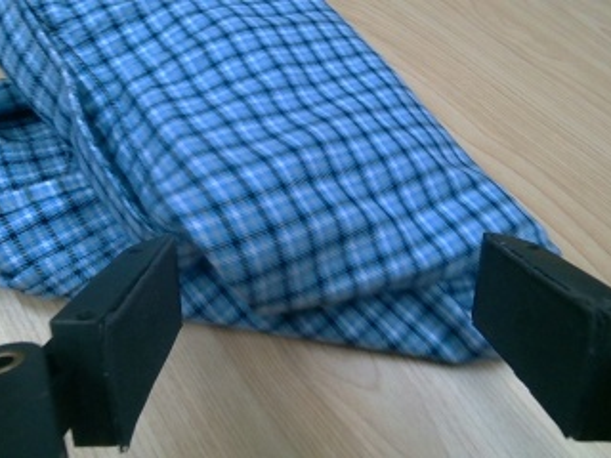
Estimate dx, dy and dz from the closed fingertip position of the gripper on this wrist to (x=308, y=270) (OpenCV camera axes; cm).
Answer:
(-0.4, 0.7, 2.9)

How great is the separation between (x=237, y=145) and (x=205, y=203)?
2.6 cm

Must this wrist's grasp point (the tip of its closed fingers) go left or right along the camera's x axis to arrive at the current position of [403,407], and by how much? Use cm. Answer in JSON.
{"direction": "right", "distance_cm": 3.0}

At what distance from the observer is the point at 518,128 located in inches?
9.03

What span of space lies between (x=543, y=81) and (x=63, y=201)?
0.883ft

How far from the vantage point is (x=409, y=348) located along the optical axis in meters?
0.15

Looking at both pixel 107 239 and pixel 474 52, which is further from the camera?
pixel 474 52

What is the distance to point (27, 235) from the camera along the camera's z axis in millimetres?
148

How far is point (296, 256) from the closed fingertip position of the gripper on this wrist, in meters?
0.03

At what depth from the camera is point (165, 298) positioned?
0.09 meters

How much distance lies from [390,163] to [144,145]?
0.296 ft

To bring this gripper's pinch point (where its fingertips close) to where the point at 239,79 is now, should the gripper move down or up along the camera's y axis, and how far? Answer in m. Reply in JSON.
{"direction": "up", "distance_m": 0.065}

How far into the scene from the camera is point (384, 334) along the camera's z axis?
154mm

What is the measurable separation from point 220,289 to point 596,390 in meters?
0.11

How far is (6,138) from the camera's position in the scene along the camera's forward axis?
0.560 feet

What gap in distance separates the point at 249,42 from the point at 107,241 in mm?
96

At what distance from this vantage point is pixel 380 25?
0.26 metres

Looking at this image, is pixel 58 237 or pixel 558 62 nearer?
pixel 58 237

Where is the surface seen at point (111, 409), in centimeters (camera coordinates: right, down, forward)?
(-3.1, 2.9, 6.5)

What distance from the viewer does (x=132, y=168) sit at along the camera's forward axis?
0.14 meters

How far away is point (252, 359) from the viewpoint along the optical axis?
0.482 feet

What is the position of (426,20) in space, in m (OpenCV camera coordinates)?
(0.079, -0.137, 0.274)

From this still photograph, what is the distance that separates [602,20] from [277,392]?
13.45 inches

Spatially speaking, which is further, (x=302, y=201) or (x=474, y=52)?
(x=474, y=52)

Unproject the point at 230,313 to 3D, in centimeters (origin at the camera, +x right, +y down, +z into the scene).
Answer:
(-2.7, 3.1, 14.8)
